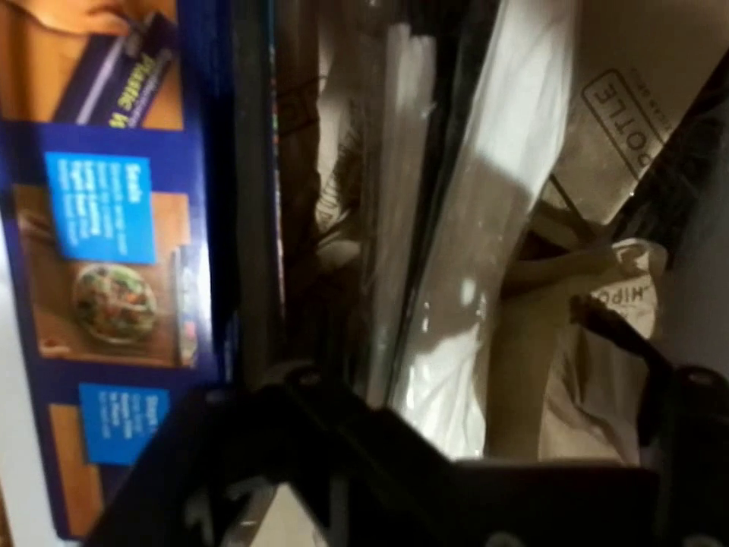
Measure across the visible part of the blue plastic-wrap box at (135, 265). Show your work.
Real size ≈ 5.8 cm
Opposite edges: (9, 269), (225, 263)
Size in pixels = √((225 - 9)² + (269 - 263)²) = 216 px
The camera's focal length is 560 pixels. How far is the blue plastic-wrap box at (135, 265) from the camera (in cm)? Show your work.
Distance = focal length × real size / size in pixels = 560 × 5.8 / 216 = 15.0 cm
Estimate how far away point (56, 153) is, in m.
0.137
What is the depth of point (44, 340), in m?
0.155
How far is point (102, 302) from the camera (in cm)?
14.9
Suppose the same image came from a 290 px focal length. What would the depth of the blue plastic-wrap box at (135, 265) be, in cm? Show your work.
Distance = focal length × real size / size in pixels = 290 × 5.8 / 216 = 7.8 cm
